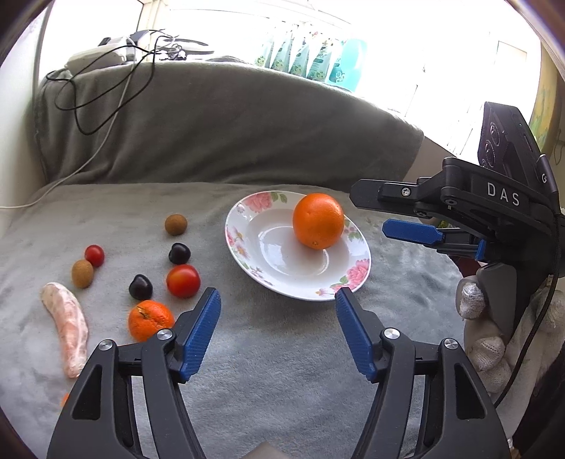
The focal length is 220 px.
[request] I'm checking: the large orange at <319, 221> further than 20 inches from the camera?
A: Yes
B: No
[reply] B
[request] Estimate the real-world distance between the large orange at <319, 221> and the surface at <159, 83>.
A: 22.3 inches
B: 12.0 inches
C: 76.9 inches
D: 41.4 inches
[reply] B
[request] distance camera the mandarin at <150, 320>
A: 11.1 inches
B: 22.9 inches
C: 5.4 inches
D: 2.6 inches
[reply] C
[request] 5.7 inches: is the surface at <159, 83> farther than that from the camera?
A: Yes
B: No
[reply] A
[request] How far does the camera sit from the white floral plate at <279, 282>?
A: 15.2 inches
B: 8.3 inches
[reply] B
